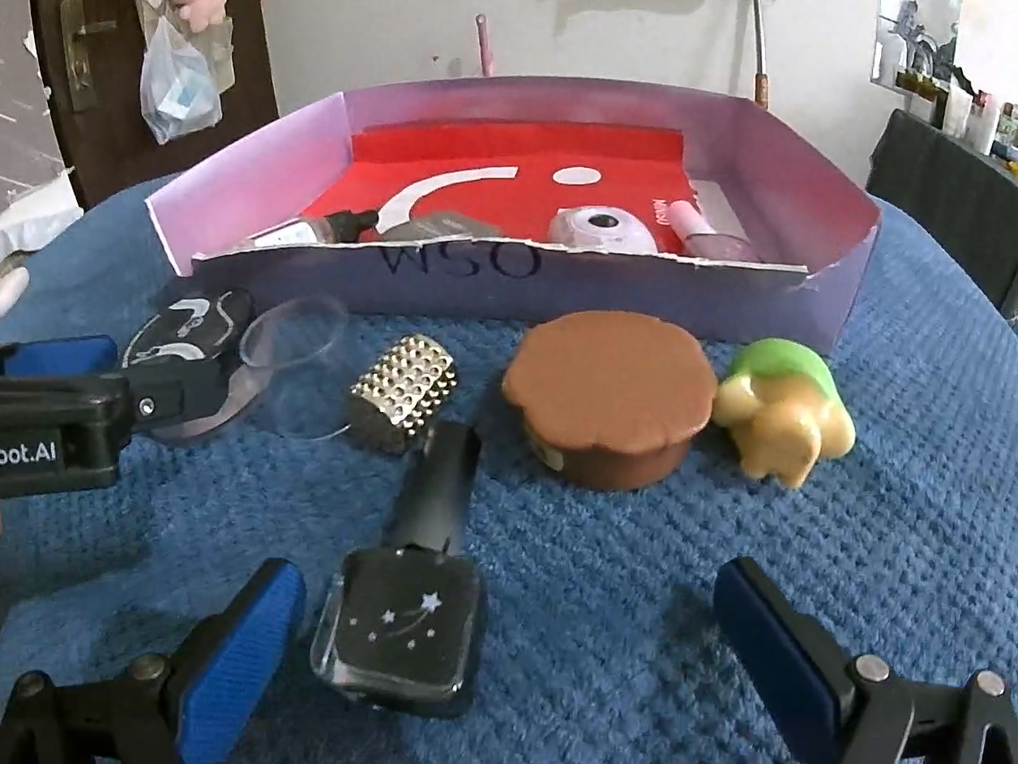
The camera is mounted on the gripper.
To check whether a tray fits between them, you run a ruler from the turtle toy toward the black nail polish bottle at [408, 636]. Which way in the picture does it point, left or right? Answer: left
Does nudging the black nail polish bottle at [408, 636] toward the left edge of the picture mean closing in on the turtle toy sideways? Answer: no
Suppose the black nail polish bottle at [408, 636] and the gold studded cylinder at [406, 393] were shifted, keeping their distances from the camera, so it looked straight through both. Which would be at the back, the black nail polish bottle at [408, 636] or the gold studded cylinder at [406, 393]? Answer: the gold studded cylinder
